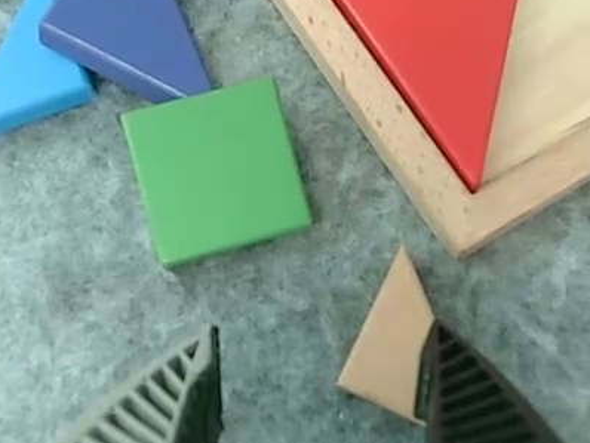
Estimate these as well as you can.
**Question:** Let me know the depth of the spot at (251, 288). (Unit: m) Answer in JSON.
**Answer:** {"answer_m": 0.143}

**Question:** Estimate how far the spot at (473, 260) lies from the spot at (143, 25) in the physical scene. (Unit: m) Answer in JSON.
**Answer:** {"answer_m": 0.086}

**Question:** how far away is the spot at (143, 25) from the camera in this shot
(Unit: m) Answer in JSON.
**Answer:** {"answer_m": 0.147}

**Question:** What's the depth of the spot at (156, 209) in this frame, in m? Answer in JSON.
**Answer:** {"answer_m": 0.130}

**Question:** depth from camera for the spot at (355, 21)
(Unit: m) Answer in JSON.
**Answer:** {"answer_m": 0.148}

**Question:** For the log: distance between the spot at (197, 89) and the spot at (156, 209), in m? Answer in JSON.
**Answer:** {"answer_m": 0.030}

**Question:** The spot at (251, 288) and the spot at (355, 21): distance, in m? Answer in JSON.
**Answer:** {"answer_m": 0.062}

